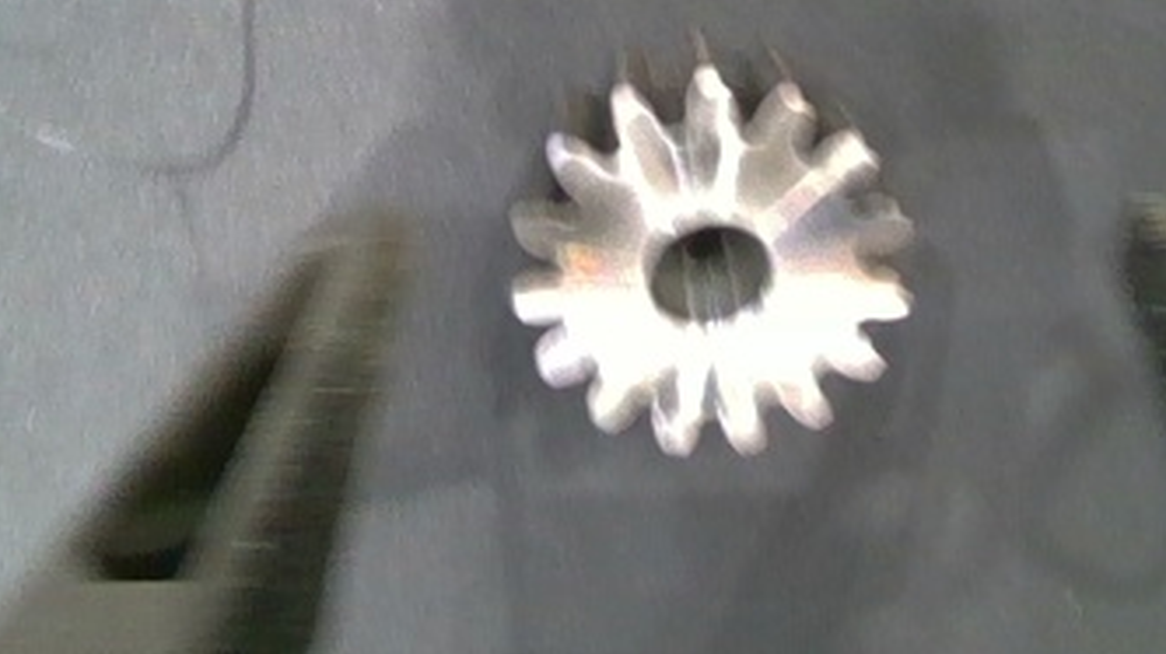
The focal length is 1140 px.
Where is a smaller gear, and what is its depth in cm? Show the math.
Location: (723, 232)
Edges: (605, 154), (822, 387)
Size in pixels = sqrt((822 - 605)**2 + (387 - 154)**2) = 318 px
Actual size ~ 4.1 cm
Distance from the camera = focal length * actual size / size in pixels = 1140 * 4.1 / 318 = 14.7 cm
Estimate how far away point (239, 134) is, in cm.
16.3
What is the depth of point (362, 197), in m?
0.166
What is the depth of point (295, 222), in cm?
16.8
